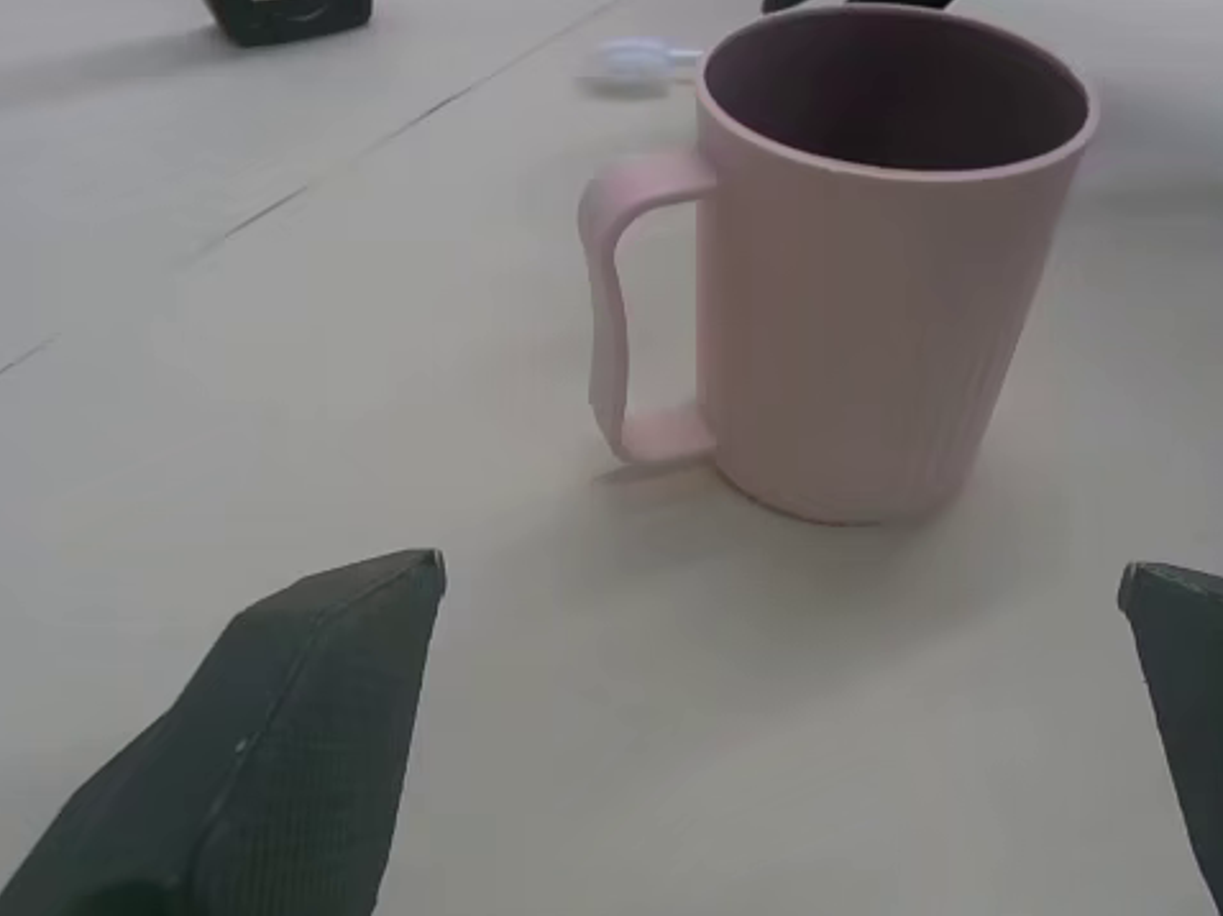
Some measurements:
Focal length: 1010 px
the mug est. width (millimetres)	92
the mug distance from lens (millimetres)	234
